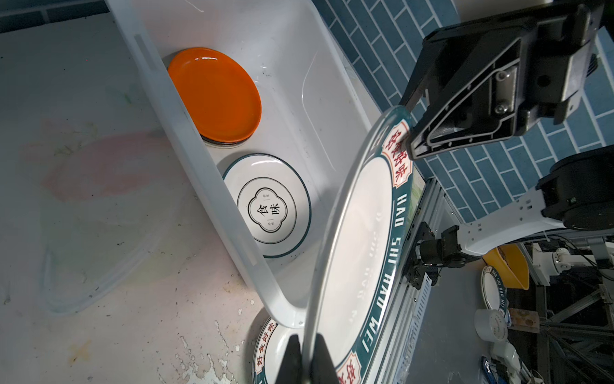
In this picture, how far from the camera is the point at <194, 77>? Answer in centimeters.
About 38.5 cm
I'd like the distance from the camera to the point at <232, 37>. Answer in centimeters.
About 40.7 cm
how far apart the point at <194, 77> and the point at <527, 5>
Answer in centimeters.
About 39.8 cm
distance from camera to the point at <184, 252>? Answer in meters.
About 0.331 m
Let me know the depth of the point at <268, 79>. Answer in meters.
About 0.513 m
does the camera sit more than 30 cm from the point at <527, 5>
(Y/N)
N
